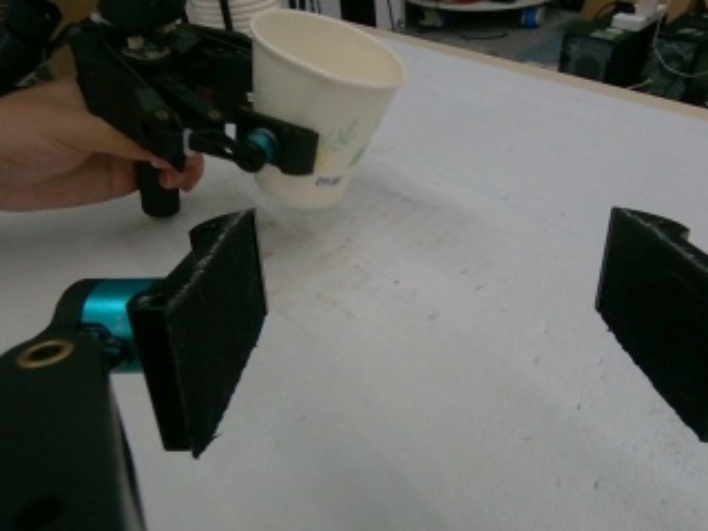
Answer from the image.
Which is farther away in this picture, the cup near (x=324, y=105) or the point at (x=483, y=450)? That would be the cup near (x=324, y=105).
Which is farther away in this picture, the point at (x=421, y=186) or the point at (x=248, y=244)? That would be the point at (x=421, y=186).
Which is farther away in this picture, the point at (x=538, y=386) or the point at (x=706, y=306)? That would be the point at (x=538, y=386).
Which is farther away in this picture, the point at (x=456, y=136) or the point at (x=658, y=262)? That would be the point at (x=456, y=136).
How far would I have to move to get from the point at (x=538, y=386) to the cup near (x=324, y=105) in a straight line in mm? Looks like 159 millimeters.
